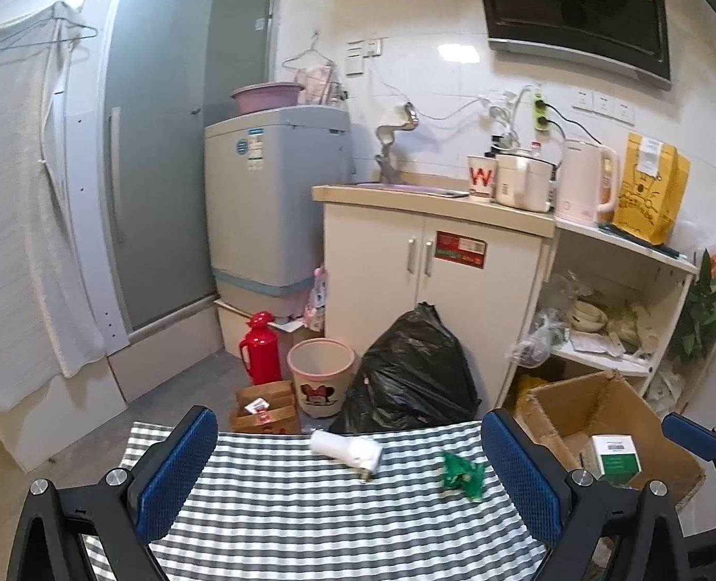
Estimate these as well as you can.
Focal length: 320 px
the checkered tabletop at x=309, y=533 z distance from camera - 28.7 cm
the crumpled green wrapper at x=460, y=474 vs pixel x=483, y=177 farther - pixel x=483, y=177
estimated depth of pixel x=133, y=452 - 34.7 cm
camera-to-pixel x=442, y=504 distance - 32.8 cm
